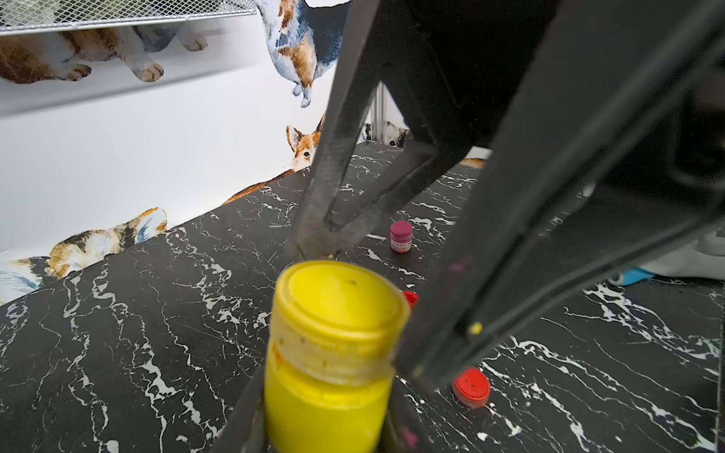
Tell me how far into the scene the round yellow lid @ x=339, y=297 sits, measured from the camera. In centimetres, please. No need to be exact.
About 7 centimetres
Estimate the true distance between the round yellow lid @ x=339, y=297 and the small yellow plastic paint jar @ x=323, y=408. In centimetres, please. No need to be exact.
About 2 centimetres
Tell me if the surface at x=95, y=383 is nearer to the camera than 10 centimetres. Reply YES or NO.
NO
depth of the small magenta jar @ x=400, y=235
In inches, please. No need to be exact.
About 19 inches
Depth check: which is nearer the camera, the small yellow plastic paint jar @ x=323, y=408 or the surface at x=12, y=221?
The small yellow plastic paint jar @ x=323, y=408
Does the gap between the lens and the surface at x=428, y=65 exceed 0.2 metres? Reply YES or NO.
NO
